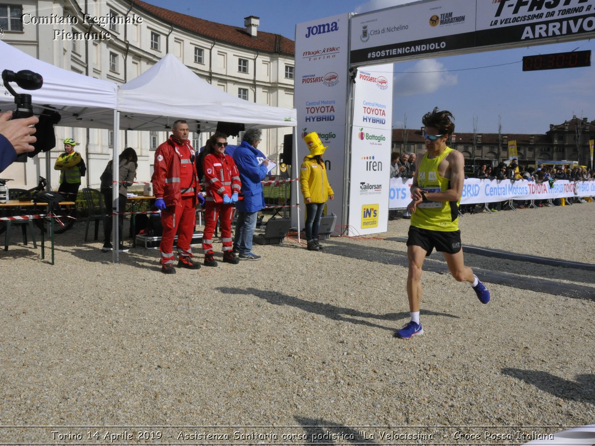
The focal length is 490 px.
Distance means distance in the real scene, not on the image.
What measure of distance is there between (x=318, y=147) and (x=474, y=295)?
4329 millimetres

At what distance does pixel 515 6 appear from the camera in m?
8.62

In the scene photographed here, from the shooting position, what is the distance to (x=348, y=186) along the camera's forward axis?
1134 centimetres

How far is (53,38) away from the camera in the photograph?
24.5 metres

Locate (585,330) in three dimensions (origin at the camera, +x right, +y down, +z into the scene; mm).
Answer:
(2986, 1113, 5085)

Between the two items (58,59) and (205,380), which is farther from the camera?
(58,59)

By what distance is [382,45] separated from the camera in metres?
10.6

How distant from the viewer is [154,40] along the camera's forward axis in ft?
143

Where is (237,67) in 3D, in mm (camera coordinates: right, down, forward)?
(-6405, -16521, 52510)

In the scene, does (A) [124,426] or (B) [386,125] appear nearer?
(A) [124,426]

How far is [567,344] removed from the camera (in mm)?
4633

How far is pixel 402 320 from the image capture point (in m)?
5.27

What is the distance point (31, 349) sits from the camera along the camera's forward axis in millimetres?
4220

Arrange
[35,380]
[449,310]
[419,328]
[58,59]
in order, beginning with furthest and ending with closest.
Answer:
[58,59] > [449,310] > [419,328] > [35,380]

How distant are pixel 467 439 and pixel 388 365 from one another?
1.10 m

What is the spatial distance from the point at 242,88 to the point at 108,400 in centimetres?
5231

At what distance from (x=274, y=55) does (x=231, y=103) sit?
4831cm

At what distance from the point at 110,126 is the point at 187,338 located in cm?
831

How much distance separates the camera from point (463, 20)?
9303 mm

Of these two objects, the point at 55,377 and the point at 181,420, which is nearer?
the point at 181,420

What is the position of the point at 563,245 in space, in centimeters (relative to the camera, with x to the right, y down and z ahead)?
(613, 51, 1132)

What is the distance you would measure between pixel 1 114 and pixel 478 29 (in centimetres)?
909

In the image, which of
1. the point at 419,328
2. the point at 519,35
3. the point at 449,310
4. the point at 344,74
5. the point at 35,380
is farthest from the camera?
the point at 344,74
